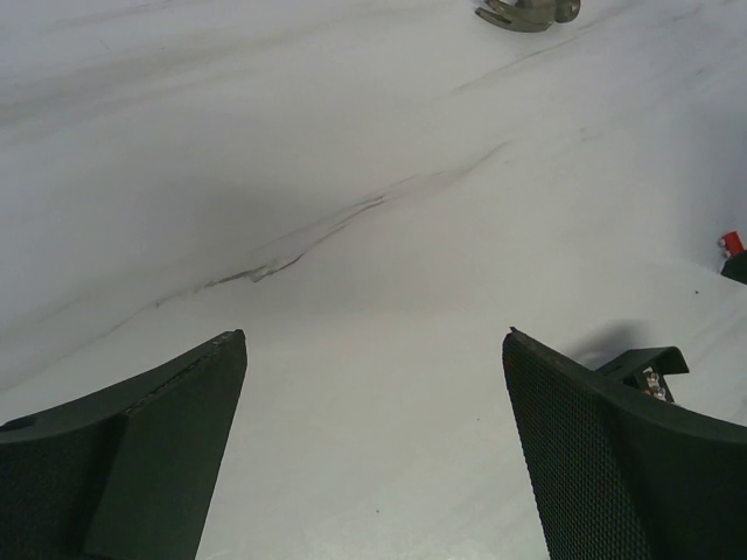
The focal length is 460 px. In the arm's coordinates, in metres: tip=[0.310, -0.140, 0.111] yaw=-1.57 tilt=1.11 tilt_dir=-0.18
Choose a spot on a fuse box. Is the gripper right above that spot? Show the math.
Fuse box: at (735, 266)
Spot straight below the gripper: (298, 352)
Gap right in the image ≈ 0.321 m
Gap up in the image ≈ 0.066 m
Image right, in the arm's axes = (cos(yaw), sin(yaw)) = (cos(-1.57), sin(-1.57)) = (0.001, -1.000)
Image up, in the arm's axes = (-sin(yaw), cos(yaw)) = (1.000, 0.001)
Move = gap right * image right + gap up * image up = 0.321 * (0.001, -1.000) + 0.066 * (1.000, 0.001) = (0.066, -0.321) m
Goal = tip + move = (0.310, -0.140) + (0.066, -0.321) = (0.376, -0.461) m
Distance to move = sqrt(0.066^2 + (-0.321)^2) = 0.328 m
Lined up (within 0.02 m)? 0.328 >= 0.02, so no
